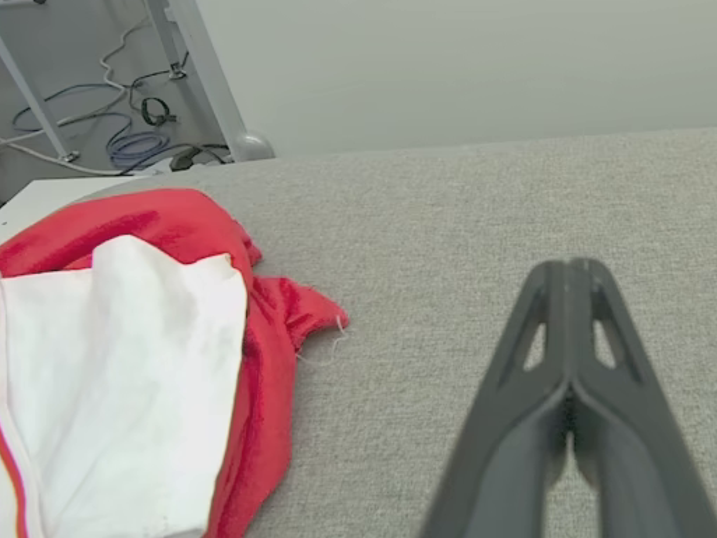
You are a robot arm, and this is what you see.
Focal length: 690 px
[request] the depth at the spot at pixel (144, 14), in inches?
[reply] 84.2
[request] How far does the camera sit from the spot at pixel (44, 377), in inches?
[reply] 11.6
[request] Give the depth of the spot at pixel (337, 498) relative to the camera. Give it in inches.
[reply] 10.4
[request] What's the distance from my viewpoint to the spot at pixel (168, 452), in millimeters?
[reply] 249
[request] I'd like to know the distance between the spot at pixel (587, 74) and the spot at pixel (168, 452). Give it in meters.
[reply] 0.531
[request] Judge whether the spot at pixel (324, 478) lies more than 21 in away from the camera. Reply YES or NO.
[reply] NO
